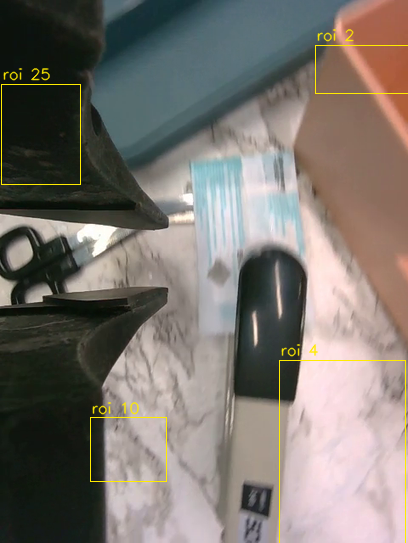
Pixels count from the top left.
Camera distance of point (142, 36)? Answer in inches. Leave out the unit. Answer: 8.1
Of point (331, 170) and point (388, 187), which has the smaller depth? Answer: point (388, 187)
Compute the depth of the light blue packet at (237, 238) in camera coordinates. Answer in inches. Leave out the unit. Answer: 7.1
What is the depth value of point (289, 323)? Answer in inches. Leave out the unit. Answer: 5.1
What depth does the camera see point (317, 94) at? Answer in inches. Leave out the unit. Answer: 5.4
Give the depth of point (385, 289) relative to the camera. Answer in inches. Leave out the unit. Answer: 6.7
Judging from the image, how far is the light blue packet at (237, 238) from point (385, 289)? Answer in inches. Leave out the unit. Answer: 3.2
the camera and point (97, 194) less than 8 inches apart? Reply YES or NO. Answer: YES.
